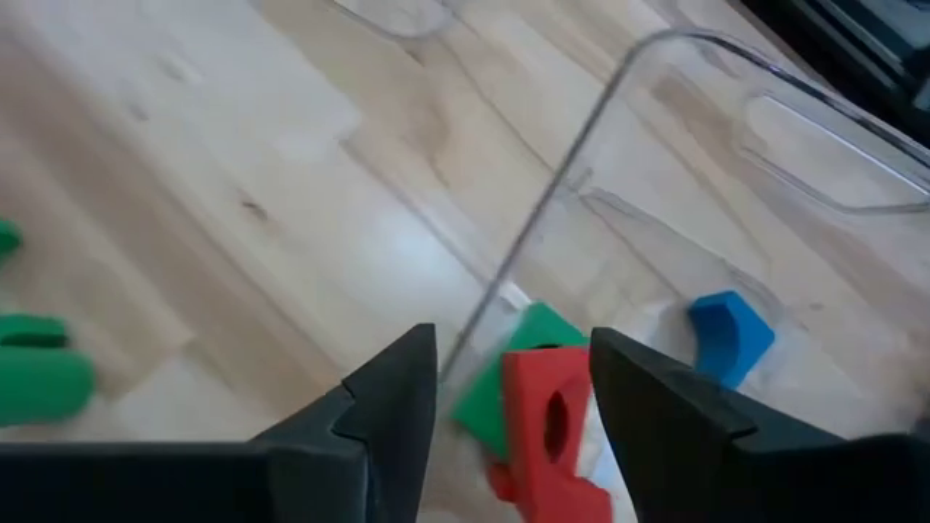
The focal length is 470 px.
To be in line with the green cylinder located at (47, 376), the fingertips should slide 17.9 cm to the left.
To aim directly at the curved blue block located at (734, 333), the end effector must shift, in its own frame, down.
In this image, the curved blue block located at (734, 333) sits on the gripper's right.
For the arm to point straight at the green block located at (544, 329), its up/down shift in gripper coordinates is 4.1 cm down.
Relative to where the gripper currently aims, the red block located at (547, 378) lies 1.6 cm to the right and 4.4 cm down.
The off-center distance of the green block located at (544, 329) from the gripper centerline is 1.9 cm to the right.
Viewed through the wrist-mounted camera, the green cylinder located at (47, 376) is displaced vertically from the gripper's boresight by 5.0 cm down.
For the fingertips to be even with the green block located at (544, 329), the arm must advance 8.2 cm.
